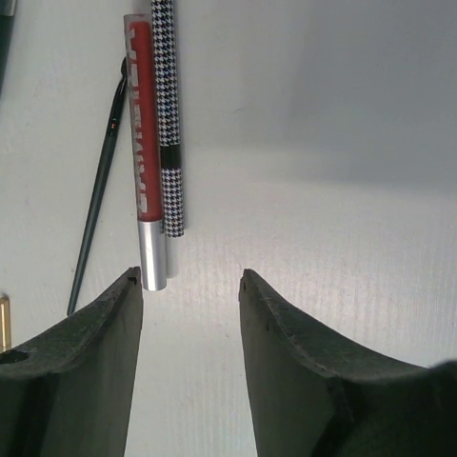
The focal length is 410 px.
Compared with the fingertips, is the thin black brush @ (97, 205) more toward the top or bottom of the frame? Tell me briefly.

The thin black brush @ (97, 205) is nearer the top of the frame than the fingertips.

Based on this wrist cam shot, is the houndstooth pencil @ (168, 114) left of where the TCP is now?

Yes.

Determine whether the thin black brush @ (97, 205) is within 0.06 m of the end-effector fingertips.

No.

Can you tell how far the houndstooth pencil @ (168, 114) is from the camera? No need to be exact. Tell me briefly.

Approximately 0.19 m.

